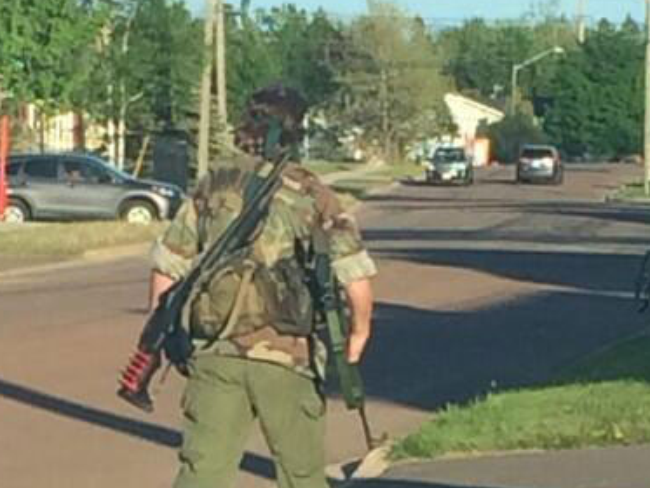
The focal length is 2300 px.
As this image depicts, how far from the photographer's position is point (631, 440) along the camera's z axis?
45.6ft

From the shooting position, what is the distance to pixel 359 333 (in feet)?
27.1

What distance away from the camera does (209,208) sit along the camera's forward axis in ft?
26.9

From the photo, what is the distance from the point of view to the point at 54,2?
6907 centimetres

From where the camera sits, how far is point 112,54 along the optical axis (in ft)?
248

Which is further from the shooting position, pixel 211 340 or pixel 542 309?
pixel 542 309

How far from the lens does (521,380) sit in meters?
18.5

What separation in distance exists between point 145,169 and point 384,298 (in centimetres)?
4930

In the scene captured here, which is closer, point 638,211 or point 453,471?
point 453,471

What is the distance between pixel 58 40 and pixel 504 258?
34730 mm

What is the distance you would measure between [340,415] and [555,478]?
4270mm

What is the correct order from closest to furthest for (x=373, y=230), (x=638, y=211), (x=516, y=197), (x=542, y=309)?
(x=542, y=309), (x=373, y=230), (x=638, y=211), (x=516, y=197)

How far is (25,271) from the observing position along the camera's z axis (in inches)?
1323

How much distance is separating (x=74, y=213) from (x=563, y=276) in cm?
1727

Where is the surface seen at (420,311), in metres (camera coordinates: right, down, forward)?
(1.05, 0.74, 25.37)

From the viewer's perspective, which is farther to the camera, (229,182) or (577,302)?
(577,302)

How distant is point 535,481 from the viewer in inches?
487

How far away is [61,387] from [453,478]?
5.75 meters

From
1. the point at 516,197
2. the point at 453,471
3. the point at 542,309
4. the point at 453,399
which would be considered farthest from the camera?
the point at 516,197

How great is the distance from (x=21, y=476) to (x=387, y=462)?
2139mm

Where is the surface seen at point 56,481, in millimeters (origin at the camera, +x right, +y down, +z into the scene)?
(-1517, 1344, 13042)

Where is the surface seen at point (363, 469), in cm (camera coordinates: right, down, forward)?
(22, 132, 1354)

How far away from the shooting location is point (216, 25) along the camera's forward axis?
60.1 m
